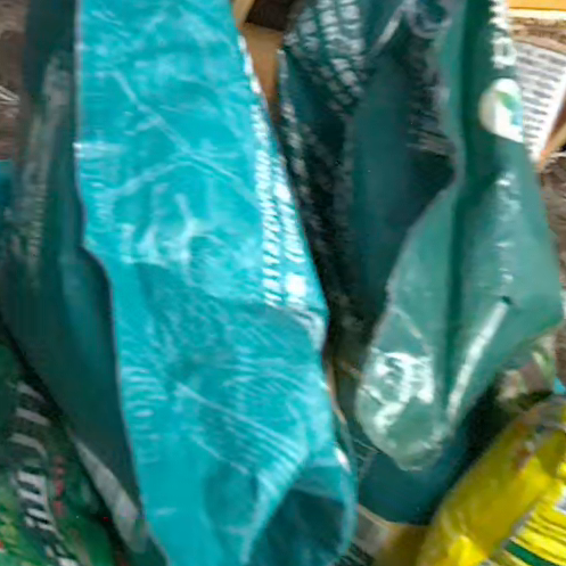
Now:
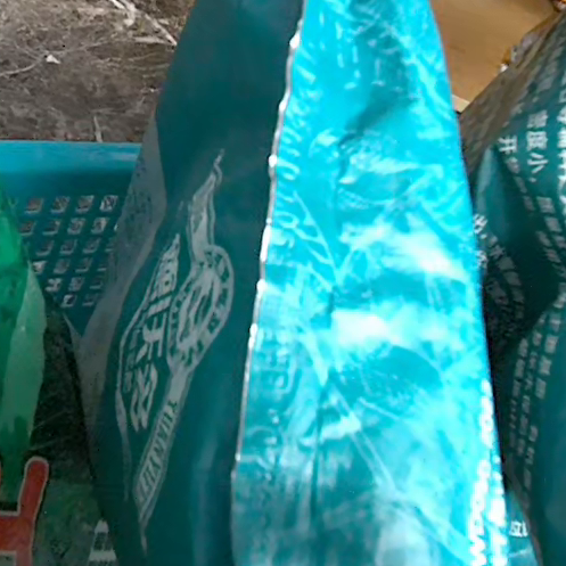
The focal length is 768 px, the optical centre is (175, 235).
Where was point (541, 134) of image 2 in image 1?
[310, 23]
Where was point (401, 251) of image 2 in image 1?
[177, 28]
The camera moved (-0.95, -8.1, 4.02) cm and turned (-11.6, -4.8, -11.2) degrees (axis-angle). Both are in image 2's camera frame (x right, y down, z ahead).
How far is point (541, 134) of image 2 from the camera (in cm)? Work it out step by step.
Match in image 1: (310, 23)
Lens distortion: small, but non-square pixels can throw off triangulation
Depth: about 19.6 cm
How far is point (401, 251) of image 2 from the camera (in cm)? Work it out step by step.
Match in image 1: (177, 28)
Lens distortion: small, but non-square pixels can throw off triangulation
Depth: about 12.8 cm
